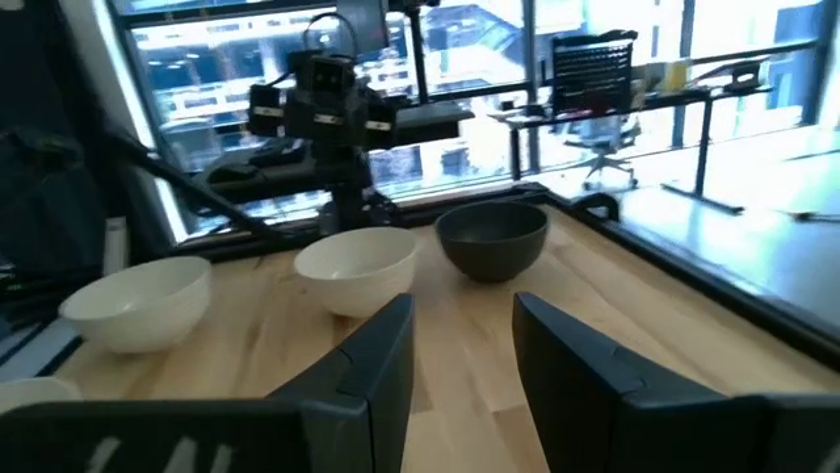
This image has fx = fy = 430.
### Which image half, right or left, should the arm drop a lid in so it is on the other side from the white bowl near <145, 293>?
Right.

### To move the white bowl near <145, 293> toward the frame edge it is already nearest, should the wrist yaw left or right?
Right.

